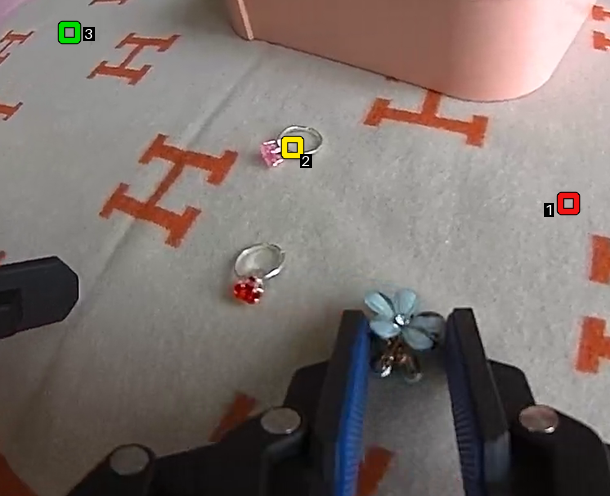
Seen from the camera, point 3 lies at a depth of 30.5 cm.
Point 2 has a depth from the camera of 18.3 cm.
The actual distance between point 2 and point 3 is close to 23.5 cm.
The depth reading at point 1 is 14.1 cm.
